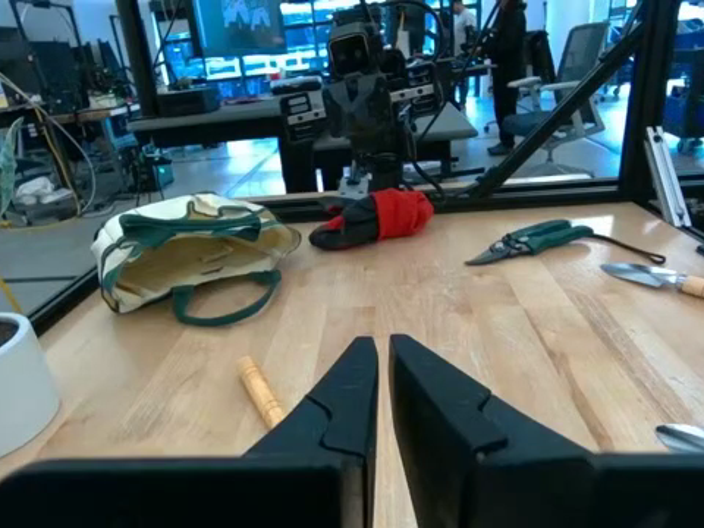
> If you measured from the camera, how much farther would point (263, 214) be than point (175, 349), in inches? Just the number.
4.2
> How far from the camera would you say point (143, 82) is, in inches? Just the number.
41.8
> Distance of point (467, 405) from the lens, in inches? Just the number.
2.8
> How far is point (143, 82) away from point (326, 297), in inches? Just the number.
33.1
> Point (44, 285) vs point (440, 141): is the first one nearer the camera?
No
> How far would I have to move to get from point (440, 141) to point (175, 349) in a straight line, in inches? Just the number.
31.7
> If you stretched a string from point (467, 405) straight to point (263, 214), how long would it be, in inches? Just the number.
19.3
